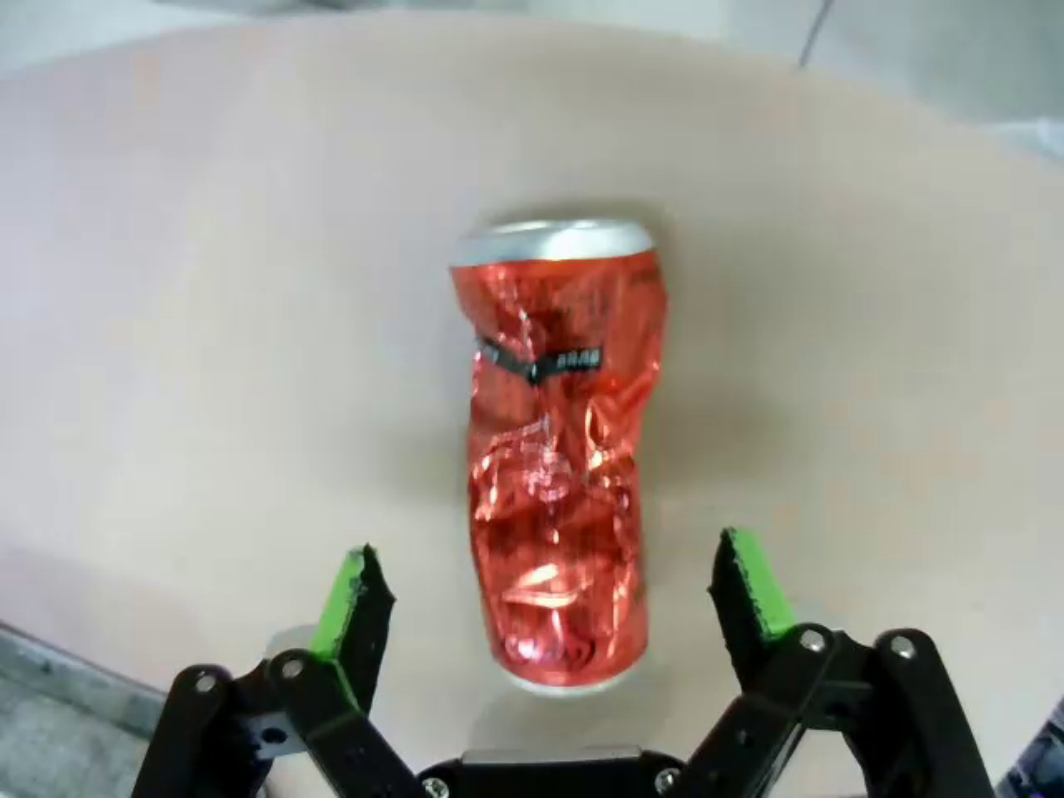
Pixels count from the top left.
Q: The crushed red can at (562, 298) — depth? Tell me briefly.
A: The depth of the crushed red can at (562, 298) is 0.125 m.
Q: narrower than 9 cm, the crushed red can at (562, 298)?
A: Yes
